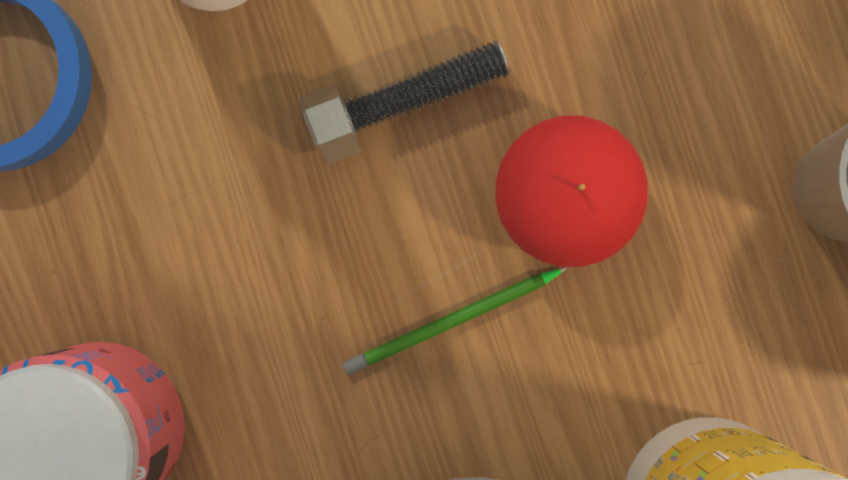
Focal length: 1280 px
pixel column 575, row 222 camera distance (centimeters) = 58.4
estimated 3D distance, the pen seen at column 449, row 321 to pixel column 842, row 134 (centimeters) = 20.7
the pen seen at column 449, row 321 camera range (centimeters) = 64.1
